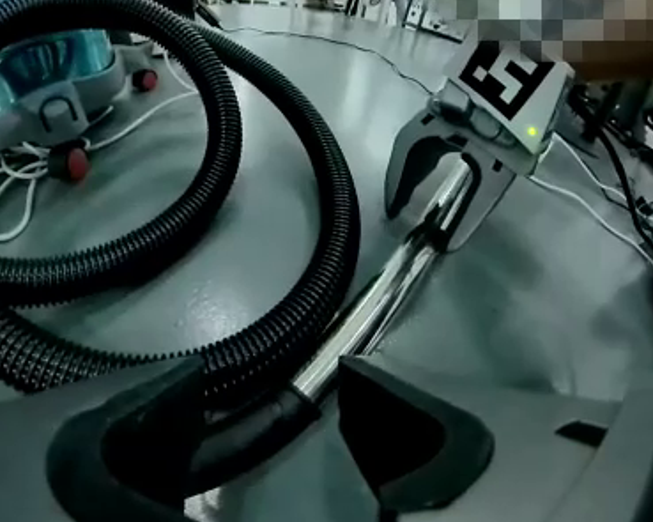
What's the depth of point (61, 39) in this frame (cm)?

16.2 cm

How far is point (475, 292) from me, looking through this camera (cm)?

28.5 cm

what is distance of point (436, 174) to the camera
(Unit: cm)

41.1 cm

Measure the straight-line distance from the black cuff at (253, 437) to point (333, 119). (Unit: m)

0.485 m

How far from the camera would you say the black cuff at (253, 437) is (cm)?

14.4 cm

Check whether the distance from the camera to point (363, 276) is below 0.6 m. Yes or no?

yes

